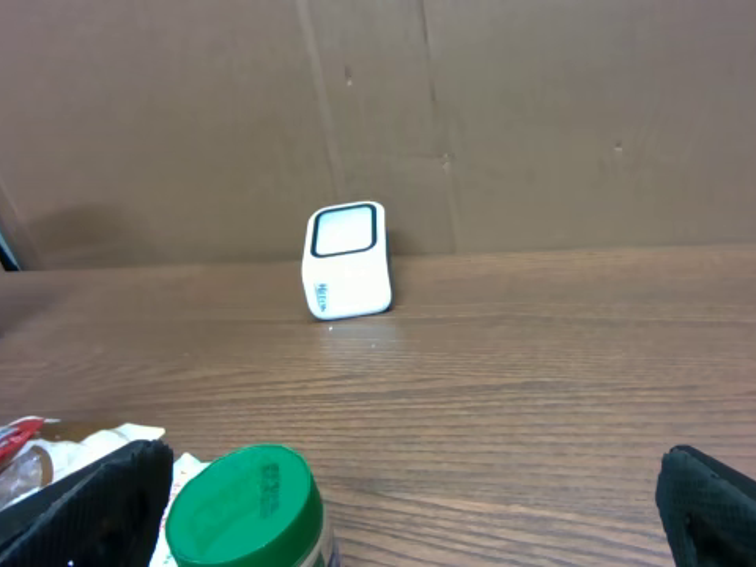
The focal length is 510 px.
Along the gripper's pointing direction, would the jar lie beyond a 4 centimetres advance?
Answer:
Yes
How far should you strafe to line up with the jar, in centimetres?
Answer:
7.2 centimetres left
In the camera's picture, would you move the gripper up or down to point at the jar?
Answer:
Down
